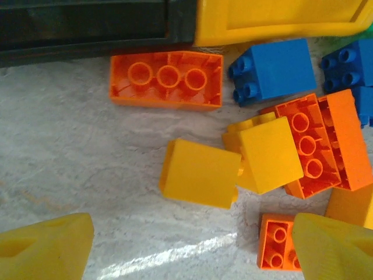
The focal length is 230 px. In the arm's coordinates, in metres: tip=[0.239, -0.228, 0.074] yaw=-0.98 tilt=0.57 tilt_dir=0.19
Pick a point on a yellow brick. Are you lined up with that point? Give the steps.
Yellow brick: pixel (199, 172)
Spot straight below the gripper: (171, 200)
Offset right in the image: about 0.011 m
Offset up in the image: about 0.019 m
Image right, in the arm's axes = (cos(yaw), sin(yaw)) = (cos(-0.98), sin(-0.98)) = (0.557, -0.830)
Image up, in the arm's axes = (-sin(yaw), cos(yaw)) = (0.830, 0.557)
Move = offset right * image right + offset up * image up = 0.011 * (0.557, -0.830) + 0.019 * (0.830, 0.557) = (0.022, 0.001) m
Goal = tip + move = (0.239, -0.228) + (0.022, 0.001) = (0.261, -0.227) m
Distance to move = sqrt(0.022^2 + 0.001^2) = 0.022 m
Lined up (within 0.02 m)? 0.022 >= 0.02, so no
